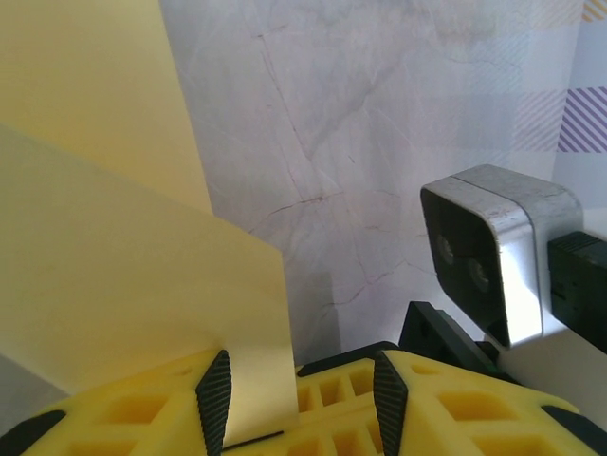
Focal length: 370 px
- For this image, determine the depth of the spot at pixel column 146, row 79. Tell me briefly.
- I'd say 0.085 m.
- At what distance from the camera does the spot at pixel column 445, row 110 appear? Tell me briefly.
- That's 0.208 m.
- Find the depth of the spot at pixel column 366, row 74. Tell me briefly.
- It's 0.148 m away.
- For this image, determine the depth of the spot at pixel column 206, row 287. Tell me briefly.
- About 0.094 m from the camera.
- How far apart, point to point, are the spot at pixel column 601, row 161 and the spot at pixel column 206, row 287? Tell me briefly.
- It's about 0.594 m.
- How far apart are the spot at pixel column 195, row 47 and the spot at pixel column 123, row 76 in real space, point to point? Tell me briefly.
- Roughly 0.021 m in a straight line.
- How far back from the lens is the spot at pixel column 123, row 76? Tell me briefly.
- Around 0.081 m.
- What distance is the spot at pixel column 195, row 47 from the camera at? Tell me briefly.
- The depth is 0.093 m.
